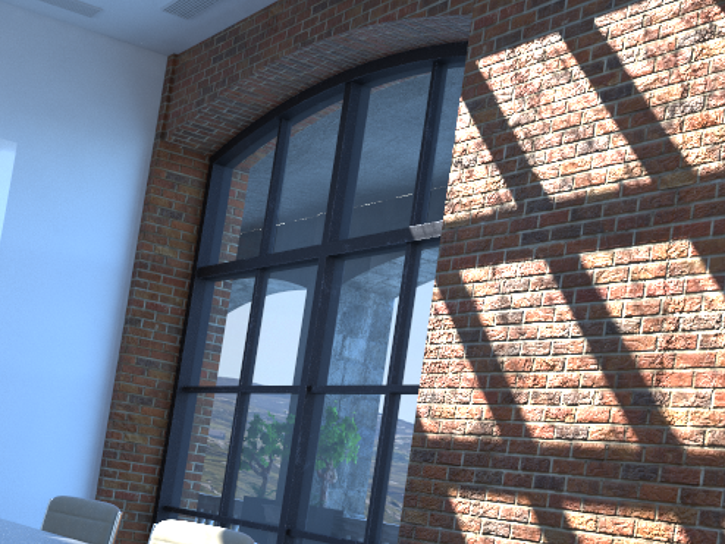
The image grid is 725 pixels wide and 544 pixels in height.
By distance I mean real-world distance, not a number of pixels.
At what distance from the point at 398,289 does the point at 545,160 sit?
180 cm

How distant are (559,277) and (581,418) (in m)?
0.60

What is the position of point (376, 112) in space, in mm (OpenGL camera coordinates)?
(78, 917, -7617)

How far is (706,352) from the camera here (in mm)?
4385

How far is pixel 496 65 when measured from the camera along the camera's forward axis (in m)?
5.82

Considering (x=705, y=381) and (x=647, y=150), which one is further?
(x=647, y=150)

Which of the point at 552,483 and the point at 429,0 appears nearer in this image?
the point at 552,483

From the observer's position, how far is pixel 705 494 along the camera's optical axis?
13.9 ft

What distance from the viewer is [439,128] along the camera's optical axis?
23.0 ft

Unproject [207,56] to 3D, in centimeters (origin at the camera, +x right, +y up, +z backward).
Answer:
(-103, 142, -876)

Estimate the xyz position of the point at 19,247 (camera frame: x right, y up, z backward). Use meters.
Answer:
(-2.28, 0.16, -8.63)

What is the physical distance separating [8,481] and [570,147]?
4.86m

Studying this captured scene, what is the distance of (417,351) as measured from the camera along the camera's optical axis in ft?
22.0

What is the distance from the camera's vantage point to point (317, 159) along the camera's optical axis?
8107 millimetres

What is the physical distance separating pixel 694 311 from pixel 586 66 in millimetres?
1272

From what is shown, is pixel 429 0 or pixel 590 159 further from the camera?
pixel 429 0

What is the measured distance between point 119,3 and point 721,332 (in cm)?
527

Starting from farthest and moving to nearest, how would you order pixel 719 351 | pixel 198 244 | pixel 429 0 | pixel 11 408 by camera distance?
pixel 198 244 → pixel 11 408 → pixel 429 0 → pixel 719 351

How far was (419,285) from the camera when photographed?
6.84 m

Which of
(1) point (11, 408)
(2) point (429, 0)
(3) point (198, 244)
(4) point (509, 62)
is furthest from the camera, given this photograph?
(3) point (198, 244)

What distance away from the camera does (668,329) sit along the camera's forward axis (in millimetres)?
4564

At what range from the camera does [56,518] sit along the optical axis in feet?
17.5

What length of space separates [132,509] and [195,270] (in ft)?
5.63
